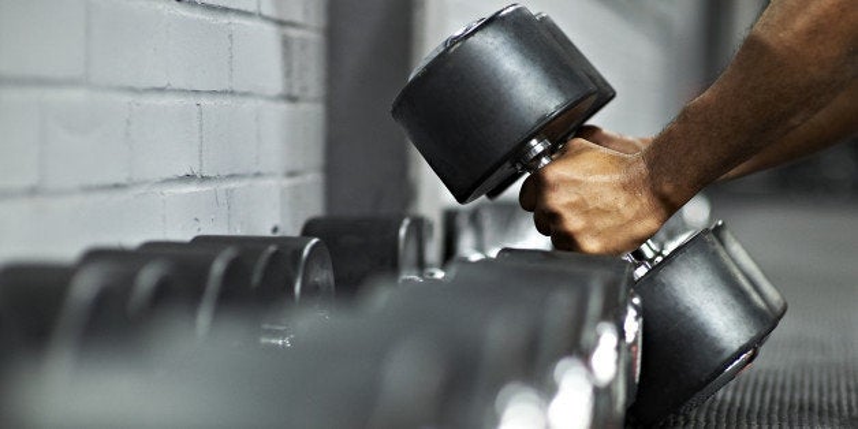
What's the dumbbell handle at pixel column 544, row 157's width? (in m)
0.03 metres.

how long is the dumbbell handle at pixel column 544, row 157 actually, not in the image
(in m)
0.15 metres.

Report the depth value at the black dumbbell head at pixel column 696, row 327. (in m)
1.27 metres.

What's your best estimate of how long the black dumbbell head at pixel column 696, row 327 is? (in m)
0.14 metres.

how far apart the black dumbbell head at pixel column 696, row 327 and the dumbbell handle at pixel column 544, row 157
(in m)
0.20 metres.

